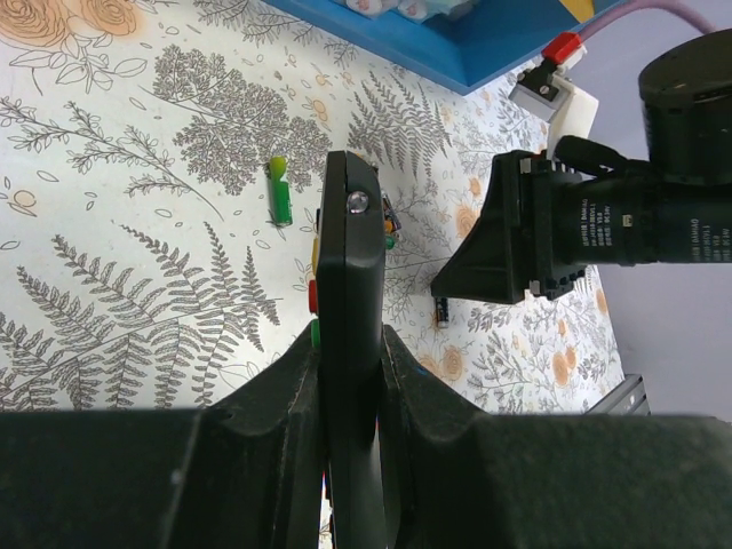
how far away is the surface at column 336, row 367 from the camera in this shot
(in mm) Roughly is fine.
96 millimeters
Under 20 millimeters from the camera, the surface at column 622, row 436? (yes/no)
No
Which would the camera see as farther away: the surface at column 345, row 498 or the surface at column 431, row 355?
The surface at column 431, row 355
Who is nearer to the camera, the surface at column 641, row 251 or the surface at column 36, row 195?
The surface at column 36, row 195
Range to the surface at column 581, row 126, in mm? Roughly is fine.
301 millimeters
